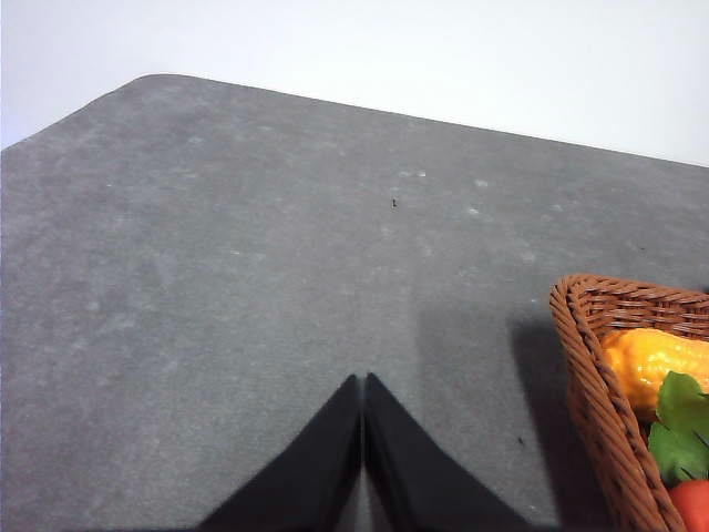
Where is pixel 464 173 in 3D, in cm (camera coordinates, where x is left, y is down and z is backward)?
(-11.1, -10.6, -58.0)

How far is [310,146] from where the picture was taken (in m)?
0.57

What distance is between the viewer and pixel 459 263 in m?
0.41

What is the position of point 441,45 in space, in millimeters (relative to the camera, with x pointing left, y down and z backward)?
(-97, -294, -677)

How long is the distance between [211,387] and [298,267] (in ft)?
0.41

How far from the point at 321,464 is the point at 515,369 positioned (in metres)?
0.26

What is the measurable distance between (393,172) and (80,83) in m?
0.50

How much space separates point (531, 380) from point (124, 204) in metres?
0.33

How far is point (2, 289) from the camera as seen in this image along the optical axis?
11.91 inches

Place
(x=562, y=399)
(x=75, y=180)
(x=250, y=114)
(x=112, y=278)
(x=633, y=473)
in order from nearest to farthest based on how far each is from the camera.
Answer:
(x=633, y=473)
(x=562, y=399)
(x=112, y=278)
(x=75, y=180)
(x=250, y=114)

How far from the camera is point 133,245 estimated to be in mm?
361

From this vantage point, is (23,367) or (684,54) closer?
(23,367)

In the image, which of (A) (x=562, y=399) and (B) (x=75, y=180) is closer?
(A) (x=562, y=399)

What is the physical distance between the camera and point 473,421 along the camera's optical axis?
278 mm

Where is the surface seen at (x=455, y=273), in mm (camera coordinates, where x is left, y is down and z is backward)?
(-70, 6, -401)

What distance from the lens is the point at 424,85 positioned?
70.9 centimetres

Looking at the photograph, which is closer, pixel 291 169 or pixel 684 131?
pixel 291 169

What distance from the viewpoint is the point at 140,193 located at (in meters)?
0.42

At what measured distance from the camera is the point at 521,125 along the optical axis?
0.73 meters

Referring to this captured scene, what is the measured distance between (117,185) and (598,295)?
14.94 inches

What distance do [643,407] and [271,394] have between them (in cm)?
18.8

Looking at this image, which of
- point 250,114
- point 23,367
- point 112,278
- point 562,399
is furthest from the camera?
point 250,114

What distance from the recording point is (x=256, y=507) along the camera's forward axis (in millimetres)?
72
